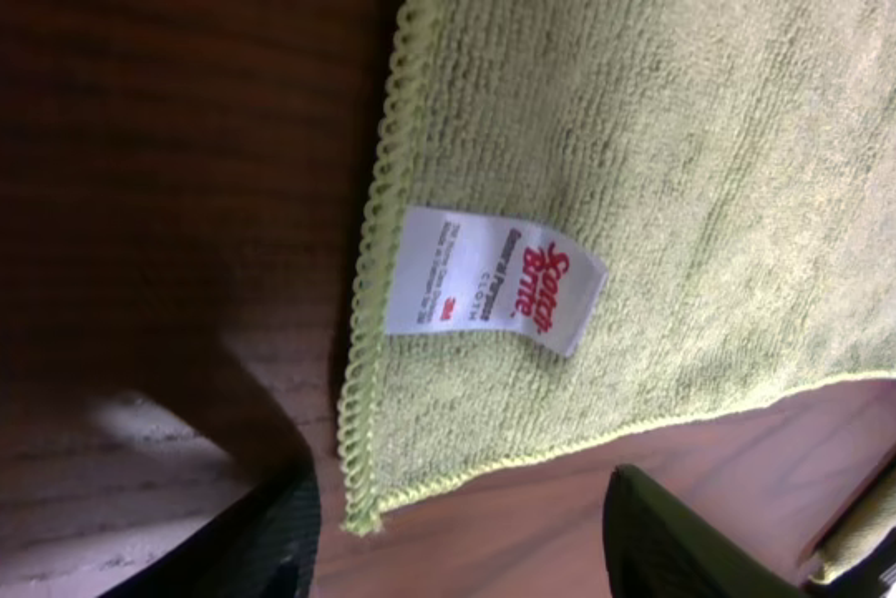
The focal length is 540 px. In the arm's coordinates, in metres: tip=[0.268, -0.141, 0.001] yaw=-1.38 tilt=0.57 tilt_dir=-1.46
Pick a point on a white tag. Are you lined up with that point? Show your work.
White tag: pixel (491, 274)
Spot straight below the gripper: (425, 458)
Gap right in the image ≈ 0.013 m
Gap up in the image ≈ 0.036 m
Image right, in the arm's axes = (cos(yaw), sin(yaw)) = (cos(-1.38), sin(-1.38)) = (0.190, -0.982)
Image up, in the arm's axes = (-sin(yaw), cos(yaw)) = (0.982, 0.190)
Move = gap right * image right + gap up * image up = 0.013 * (0.190, -0.982) + 0.036 * (0.982, 0.190) = (0.038, -0.006) m
New position = tip + move = (0.268, -0.141) + (0.038, -0.006) = (0.306, -0.147) m
Length of the move = sqrt(0.038^2 + (-0.006)^2) = 0.038 m
Lined up (within 0.02 m)? 0.038 >= 0.02, so no
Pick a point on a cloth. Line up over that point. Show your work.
Cloth: pixel (739, 138)
Spot straight below the gripper: (425, 458)
Gap right in the image ≈ 0.081 m
Gap up in the image ≈ 0.052 m
Image right, in the arm's axes = (cos(yaw), sin(yaw)) = (cos(-1.38), sin(-1.38)) = (0.190, -0.982)
Image up, in the arm's axes = (-sin(yaw), cos(yaw)) = (0.982, 0.190)
Move = gap right * image right + gap up * image up = 0.081 * (0.190, -0.982) + 0.052 * (0.982, 0.190) = (0.066, -0.070) m
New position = tip + move = (0.268, -0.141) + (0.066, -0.070) = (0.334, -0.211) m
Length of the move = sqrt(0.066^2 + (-0.070)^2) = 0.096 m
Lined up before the move (within 0.02 m)? 0.096 >= 0.02, so no
